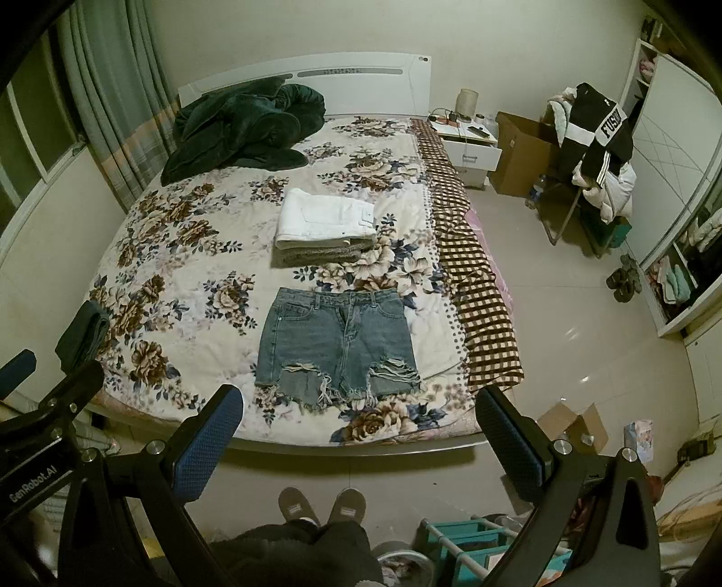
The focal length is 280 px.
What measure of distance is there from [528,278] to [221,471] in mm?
1990

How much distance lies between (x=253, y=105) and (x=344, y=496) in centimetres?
187.9

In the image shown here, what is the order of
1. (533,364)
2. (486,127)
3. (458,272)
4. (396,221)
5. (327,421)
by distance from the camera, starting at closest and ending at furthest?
(327,421) < (458,272) < (396,221) < (533,364) < (486,127)

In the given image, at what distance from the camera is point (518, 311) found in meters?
1.399

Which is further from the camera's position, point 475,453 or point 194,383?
point 475,453

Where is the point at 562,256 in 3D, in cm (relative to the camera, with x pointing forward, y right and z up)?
(162.4, 151.7, 35.8)

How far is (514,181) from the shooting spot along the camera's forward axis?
179.6 cm

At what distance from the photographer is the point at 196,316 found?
815 mm

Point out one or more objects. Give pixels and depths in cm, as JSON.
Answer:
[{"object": "nightstand", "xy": [470, 144], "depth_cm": 154.2}]

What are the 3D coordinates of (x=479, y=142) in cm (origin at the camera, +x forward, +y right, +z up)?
(157.3, 84.9, 114.2)

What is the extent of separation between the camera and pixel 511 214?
1.826 m

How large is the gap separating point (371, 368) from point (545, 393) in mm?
1050

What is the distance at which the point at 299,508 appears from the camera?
0.875m

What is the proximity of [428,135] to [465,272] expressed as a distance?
1.122m

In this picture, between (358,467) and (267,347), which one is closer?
(267,347)

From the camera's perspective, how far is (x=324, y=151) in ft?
4.379

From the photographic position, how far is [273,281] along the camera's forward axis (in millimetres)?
878

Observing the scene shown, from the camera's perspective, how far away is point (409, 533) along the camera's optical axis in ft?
2.808
